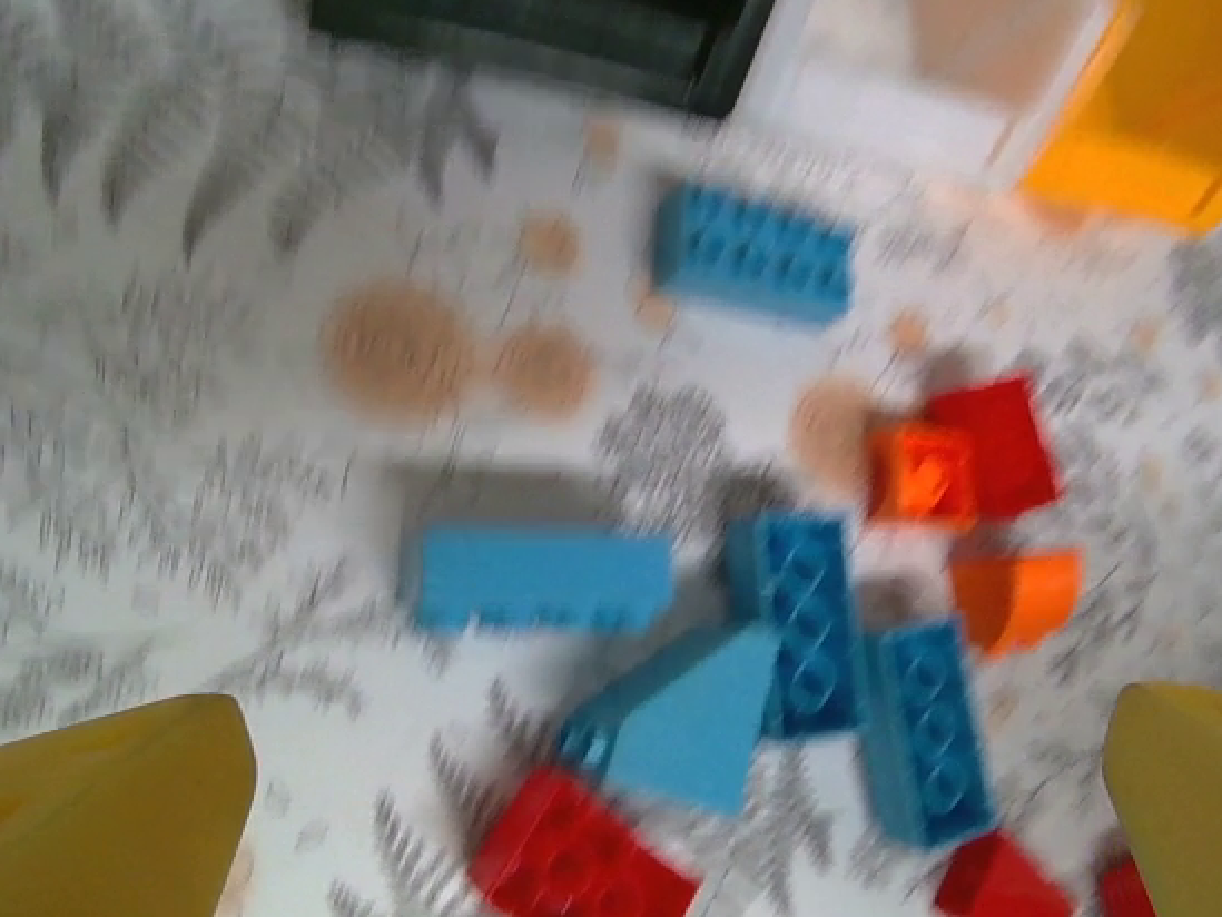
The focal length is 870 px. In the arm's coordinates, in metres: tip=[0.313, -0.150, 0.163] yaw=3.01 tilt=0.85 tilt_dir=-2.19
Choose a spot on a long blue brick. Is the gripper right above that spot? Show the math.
Long blue brick: pixel (784, 559)
Spot straight below the gripper: (407, 692)
Error right in the image ~ 0.099 m
Error up in the image ~ 0.034 m
Image right, in the arm's axes = (cos(yaw), sin(yaw)) = (cos(3.01), sin(3.01)) = (-0.991, 0.131)
Image up, in the arm's axes = (-sin(yaw), cos(yaw)) = (-0.131, -0.991)
Move = error right * image right + error up * image up = 0.099 * (-0.991, 0.131) + 0.034 * (-0.131, -0.991) = (-0.103, -0.021) m
Goal = tip + move = (0.313, -0.150) + (-0.103, -0.021) = (0.210, -0.171) m
Length of the move = sqrt((-0.103)**2 + (-0.021)**2) = 0.105 m
Lined up (within 0.02 m)? 0.105 >= 0.02, so no
